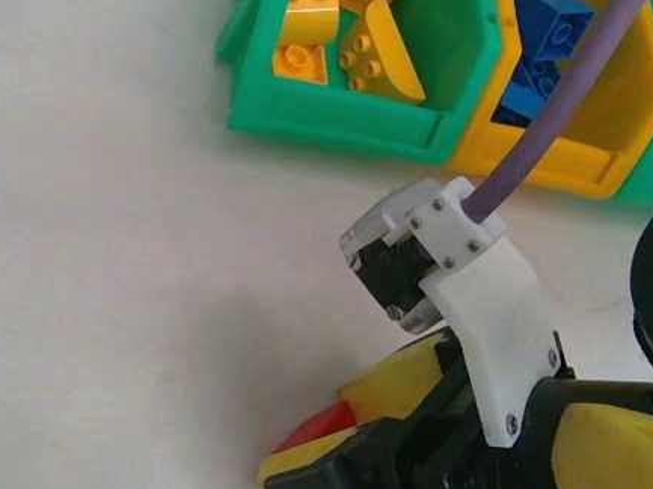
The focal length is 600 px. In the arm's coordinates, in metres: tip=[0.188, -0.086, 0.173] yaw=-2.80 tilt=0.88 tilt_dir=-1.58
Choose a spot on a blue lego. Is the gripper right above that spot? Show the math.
Blue lego: at (554, 17)
Going straight down, the gripper lands at: (100, 439)
Offset right in the picture ≈ 0.226 m
Offset up in the picture ≈ 0.223 m
Picture right, in the arm's axes = (cos(yaw), sin(yaw)) = (cos(-2.80), sin(-2.80)) = (-0.942, -0.335)
Picture up, in the arm's axes = (-sin(yaw), cos(yaw)) = (0.335, -0.942)
Move = offset right × picture right + offset up × picture up = 0.226 × (-0.942, -0.335) + 0.223 × (0.335, -0.942) = (-0.138, -0.286) m
Goal = tip + move = (0.188, -0.086) + (-0.138, -0.286) = (0.050, -0.372) m
Length of the move = √((-0.138)² + (-0.286)²) = 0.318 m
Lined up (within 0.02 m)? 0.318 ≥ 0.02, so no
